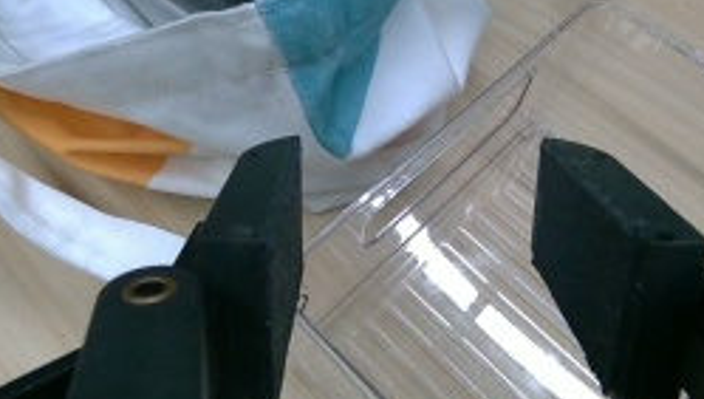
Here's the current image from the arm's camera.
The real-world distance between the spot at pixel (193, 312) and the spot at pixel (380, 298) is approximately 17.4 centimetres.
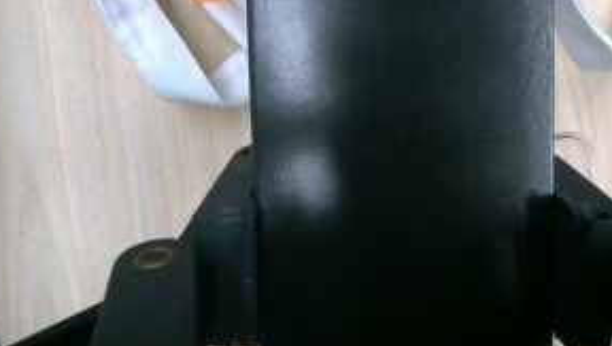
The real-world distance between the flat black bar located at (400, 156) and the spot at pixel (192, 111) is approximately 18.4 centimetres.
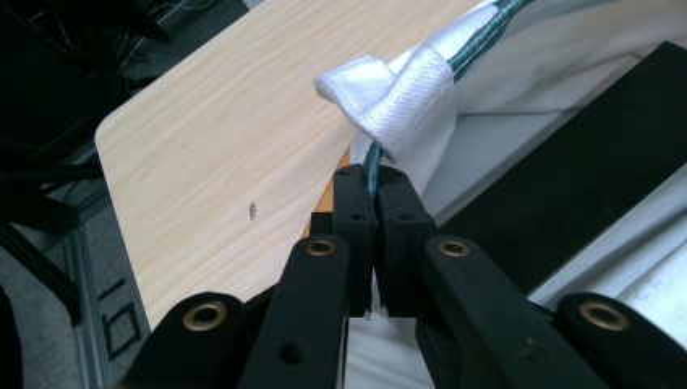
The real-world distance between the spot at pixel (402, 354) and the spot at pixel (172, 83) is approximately 34.8 centimetres.
